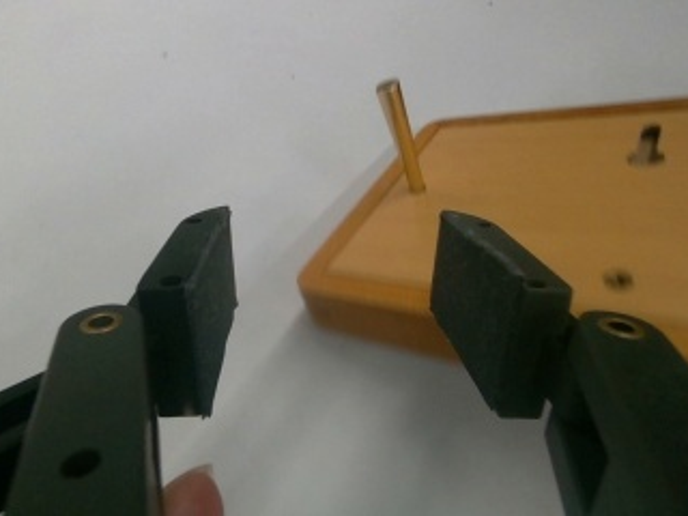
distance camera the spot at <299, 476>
14.5 cm.
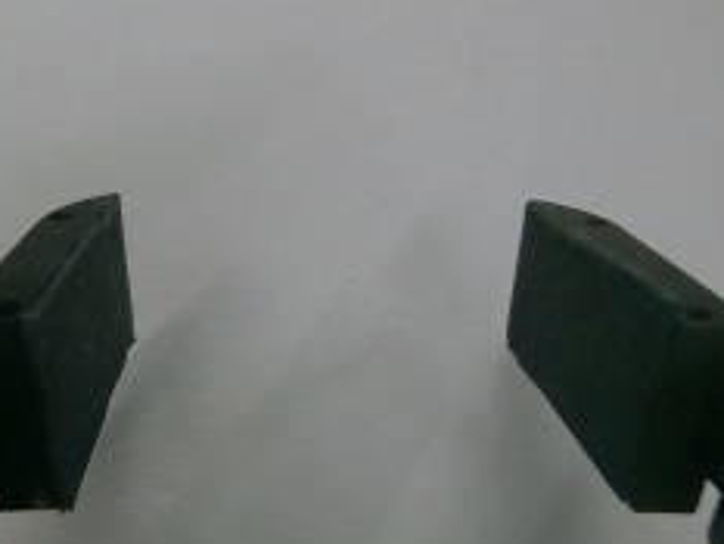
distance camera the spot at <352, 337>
12.2 cm.
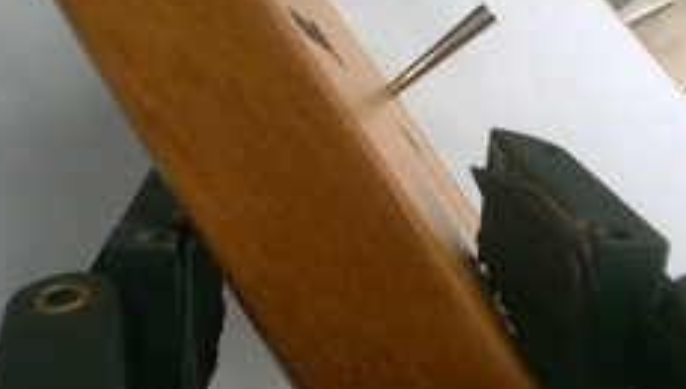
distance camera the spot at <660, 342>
7.0 cm.
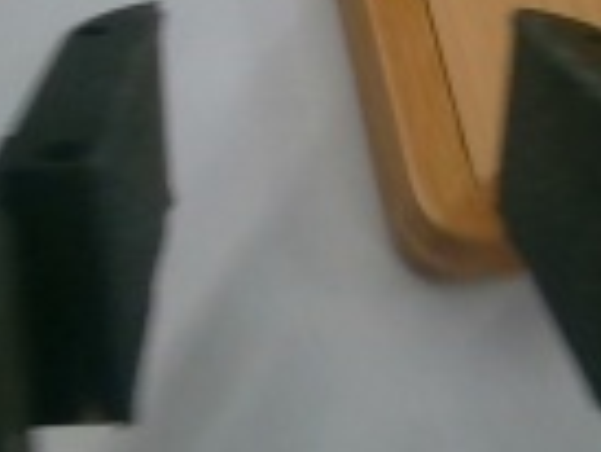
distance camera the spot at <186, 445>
13.9 cm.
